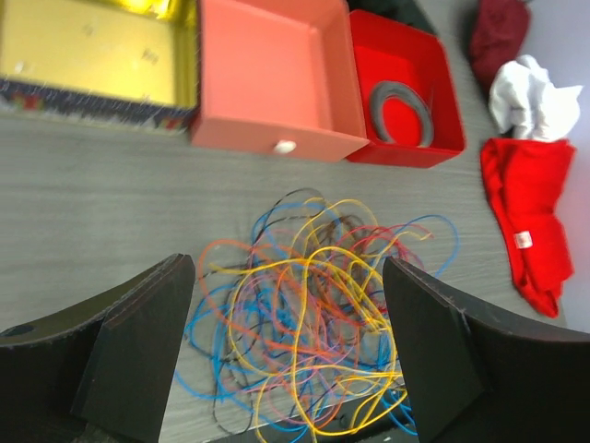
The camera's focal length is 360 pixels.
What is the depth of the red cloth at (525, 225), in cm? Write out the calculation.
Real size ≈ 26.2 cm
Opposite edges: (525, 298), (527, 140)
Size in pixels = √((527 − 525)² + (298 − 140)²) = 158 px
Depth = focal length × real size / size in pixels = 360 × 26.2 / 158 = 59.7 cm
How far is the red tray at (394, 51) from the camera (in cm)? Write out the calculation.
Real size ≈ 19.6 cm
Opposite edges: (405, 165), (408, 26)
Size in pixels = √((408 − 405)² + (165 − 26)²) = 139 px
Depth = focal length × real size / size in pixels = 360 × 19.6 / 139 = 50.8 cm
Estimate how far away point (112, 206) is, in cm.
32.2
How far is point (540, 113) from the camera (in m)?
0.600
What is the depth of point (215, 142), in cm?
37.0
